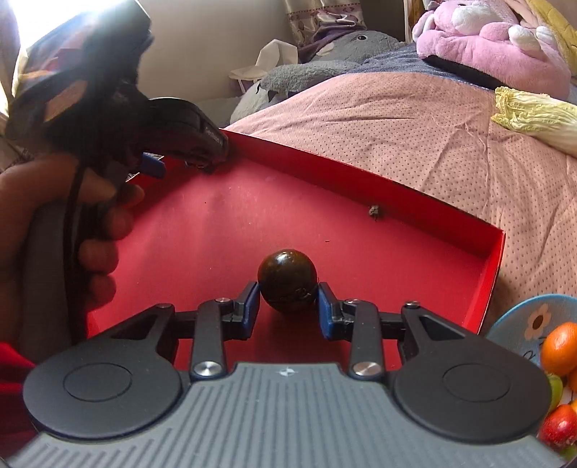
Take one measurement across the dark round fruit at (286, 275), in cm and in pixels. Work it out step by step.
Physical span ≈ 3.3 cm
Opposite edges: (280, 250), (296, 310)
Span in pixels = √((296 - 280)² + (310 - 250)²) = 62 px
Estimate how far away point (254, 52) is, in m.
1.174
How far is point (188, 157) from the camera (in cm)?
18.6
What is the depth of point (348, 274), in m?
0.182
